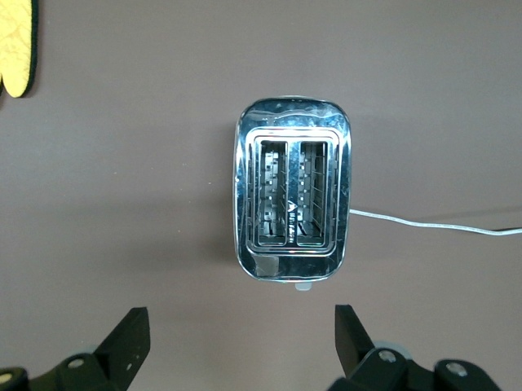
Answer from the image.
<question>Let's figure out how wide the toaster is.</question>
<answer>The toaster measures 15.3 centimetres across.</answer>
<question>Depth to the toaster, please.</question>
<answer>The z-distance from the camera to the toaster is 41.5 centimetres.</answer>
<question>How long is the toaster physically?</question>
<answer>The estimated length of the toaster is 24.6 centimetres.</answer>
